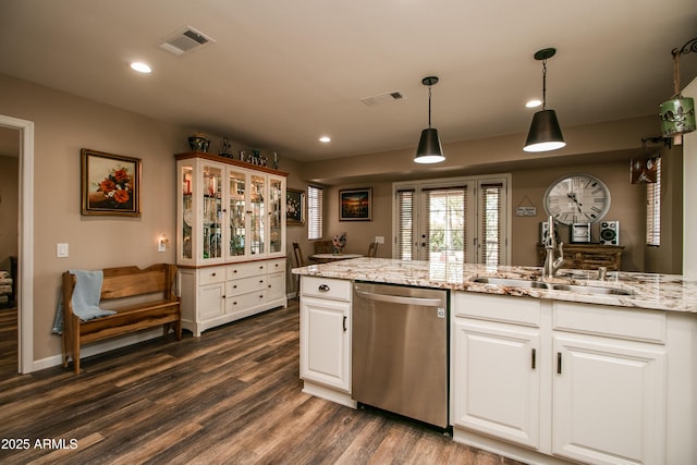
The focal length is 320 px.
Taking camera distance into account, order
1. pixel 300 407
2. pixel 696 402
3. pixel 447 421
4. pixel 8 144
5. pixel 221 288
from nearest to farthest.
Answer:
pixel 696 402 < pixel 447 421 < pixel 300 407 < pixel 221 288 < pixel 8 144

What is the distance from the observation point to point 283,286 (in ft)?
16.9

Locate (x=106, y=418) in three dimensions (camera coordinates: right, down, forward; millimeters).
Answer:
(-1583, 1216, 2121)

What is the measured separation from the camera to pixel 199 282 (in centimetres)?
383

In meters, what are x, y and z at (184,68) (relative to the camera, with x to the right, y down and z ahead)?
(-1.29, -1.30, 2.56)

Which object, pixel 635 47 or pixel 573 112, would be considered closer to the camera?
pixel 635 47

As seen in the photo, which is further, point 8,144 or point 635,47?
point 8,144

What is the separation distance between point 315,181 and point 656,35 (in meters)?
4.88

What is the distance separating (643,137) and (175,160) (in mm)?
5345

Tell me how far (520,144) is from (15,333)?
660cm

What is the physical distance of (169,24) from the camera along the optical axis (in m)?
2.02

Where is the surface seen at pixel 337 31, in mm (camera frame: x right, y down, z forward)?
(-74, -1300, 2096)

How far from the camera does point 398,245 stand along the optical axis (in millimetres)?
5938

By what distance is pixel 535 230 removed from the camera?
4797mm

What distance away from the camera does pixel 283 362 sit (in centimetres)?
306

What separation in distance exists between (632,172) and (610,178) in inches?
29.8

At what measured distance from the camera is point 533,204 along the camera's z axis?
189 inches

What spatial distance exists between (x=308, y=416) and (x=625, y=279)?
7.38 ft

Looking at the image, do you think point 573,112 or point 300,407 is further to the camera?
point 573,112

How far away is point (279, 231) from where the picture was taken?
16.8ft

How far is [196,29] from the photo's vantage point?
207 centimetres

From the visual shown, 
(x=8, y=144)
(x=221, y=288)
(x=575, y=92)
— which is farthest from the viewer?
(x=8, y=144)

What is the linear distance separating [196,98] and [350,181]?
3336 millimetres
